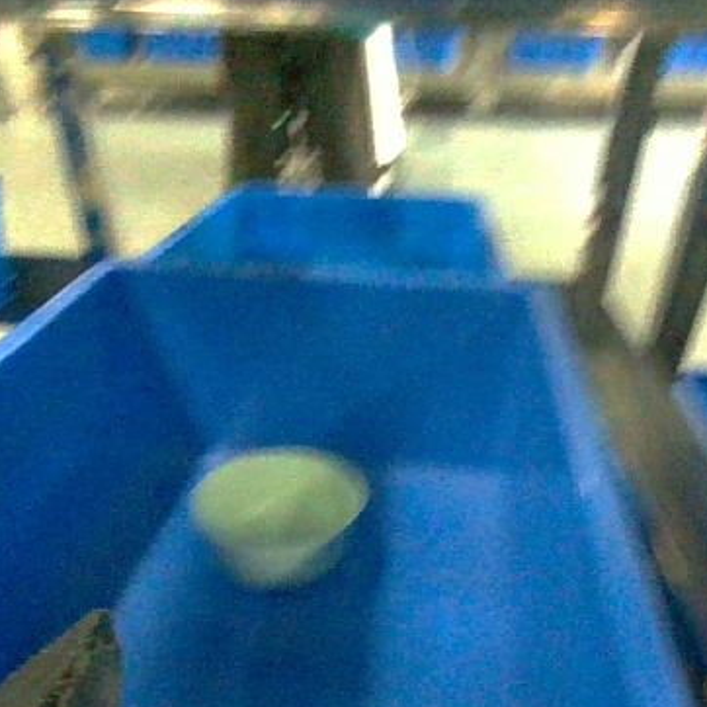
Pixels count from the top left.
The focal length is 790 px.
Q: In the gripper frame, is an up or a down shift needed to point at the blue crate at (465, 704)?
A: down
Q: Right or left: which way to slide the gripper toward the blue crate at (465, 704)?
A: right
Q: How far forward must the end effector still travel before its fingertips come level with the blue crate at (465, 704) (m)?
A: 0.253 m
